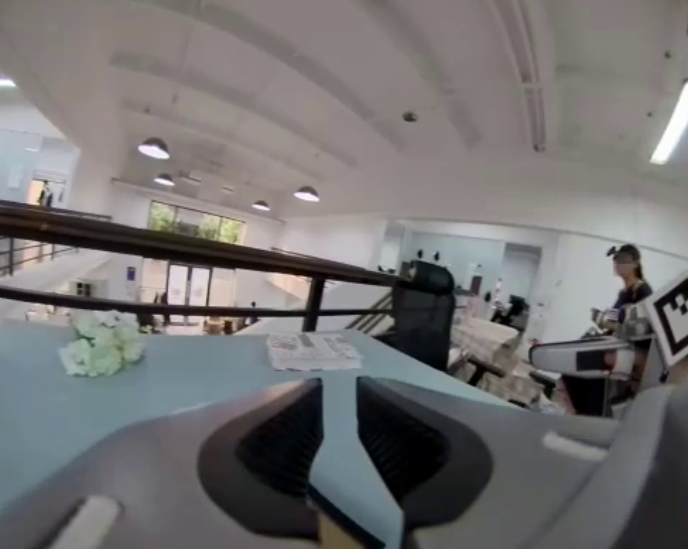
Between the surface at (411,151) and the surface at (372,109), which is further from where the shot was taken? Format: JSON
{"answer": "surface at (411,151)"}
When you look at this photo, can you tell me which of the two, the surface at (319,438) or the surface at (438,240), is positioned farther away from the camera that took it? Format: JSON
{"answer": "surface at (438,240)"}
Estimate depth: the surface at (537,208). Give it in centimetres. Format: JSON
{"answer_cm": 250}
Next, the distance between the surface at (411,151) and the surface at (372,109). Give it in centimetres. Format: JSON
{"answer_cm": 143}
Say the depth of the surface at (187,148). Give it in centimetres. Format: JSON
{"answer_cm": 435}
